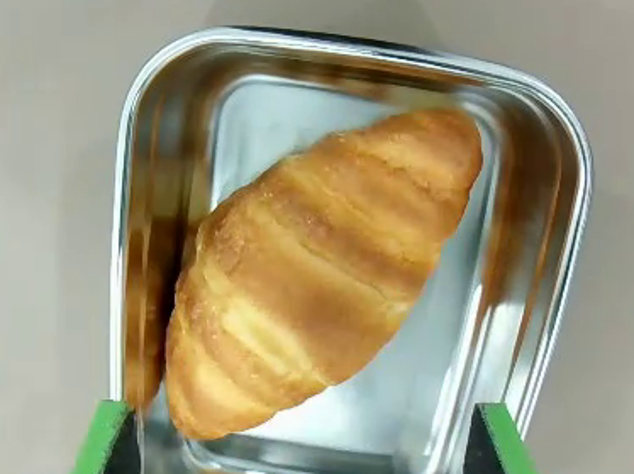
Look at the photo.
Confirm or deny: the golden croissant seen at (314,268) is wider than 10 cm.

no

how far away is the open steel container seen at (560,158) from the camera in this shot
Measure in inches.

6.3

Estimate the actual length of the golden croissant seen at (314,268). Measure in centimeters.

11.2

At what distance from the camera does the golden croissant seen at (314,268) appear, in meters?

0.176

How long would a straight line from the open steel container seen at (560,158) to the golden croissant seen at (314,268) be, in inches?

3.0

